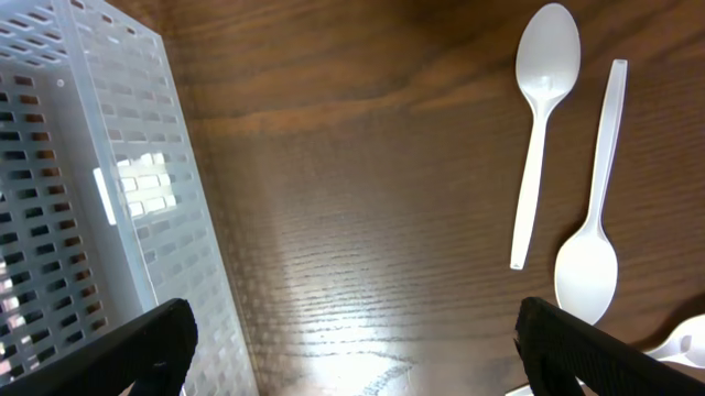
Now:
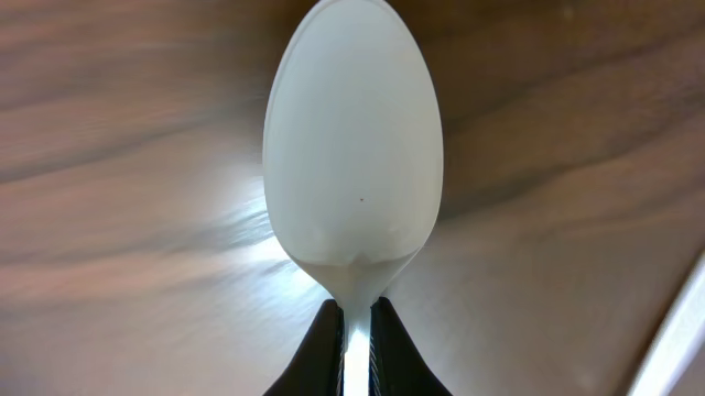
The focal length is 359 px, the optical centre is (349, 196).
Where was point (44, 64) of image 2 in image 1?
[321, 16]
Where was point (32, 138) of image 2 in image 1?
[305, 46]
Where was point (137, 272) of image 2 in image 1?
[329, 114]
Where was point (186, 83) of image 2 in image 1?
[372, 21]
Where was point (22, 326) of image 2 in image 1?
[261, 151]
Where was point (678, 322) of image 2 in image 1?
[607, 140]
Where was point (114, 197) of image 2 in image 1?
[330, 73]
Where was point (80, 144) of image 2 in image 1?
[323, 48]
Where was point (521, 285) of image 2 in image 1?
[519, 119]
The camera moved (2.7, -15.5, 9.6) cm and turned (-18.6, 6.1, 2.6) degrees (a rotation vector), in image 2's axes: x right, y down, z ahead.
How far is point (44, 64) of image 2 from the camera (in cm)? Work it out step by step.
In image 1: (321, 16)
Lens distortion: small
Corrected for the turn = (321, 16) rotated by (18.6, -6.1, -2.6) degrees = (255, -169)
Parallax in y = -169 - 64 = -233 px
Pixels from centre = -169 - 196 = -365 px
Depth = (focal length · move down - pixels from centre · move ahead) / parallax = (359 · (-15.5) - (-365) · 9.6) / (-233) = (-5564.5 - (-3504)) / (-233) = -2060.5 / (-233) = 8.8 cm
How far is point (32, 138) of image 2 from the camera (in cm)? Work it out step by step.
In image 1: (305, 46)
Lens distortion: small
Corrected for the turn = (305, 46) rotated by (18.6, -6.1, -2.6) degrees = (239, -121)
Parallax in y = -121 - 138 = -259 px
Pixels from centre = -121 - 196 = -317 px
Depth = (focal length · move down - pixels from centre · move ahead) / parallax = (359 · (-15.5) - (-317) · 9.6) / (-259) = (-5564.5 - (-3043.2)) / (-259) = -2521.3 / (-259) = 9.7 cm
